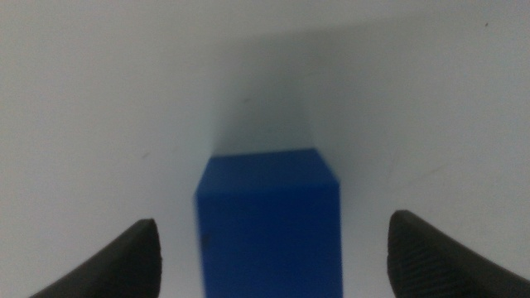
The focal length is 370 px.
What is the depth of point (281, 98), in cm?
17.7
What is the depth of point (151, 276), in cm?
11.3
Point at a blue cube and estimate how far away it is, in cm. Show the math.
Pixel: (295, 216)
Endpoints: (198, 227), (339, 223)
Apparent size = √((339 − 198)² + (227 − 223)²) = 141 px
Actual size ≈ 5.6 cm
Depth = focal length × actual size / apparent size = 370 × 5.6 / 141 = 14.7 cm
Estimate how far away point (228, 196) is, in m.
0.144
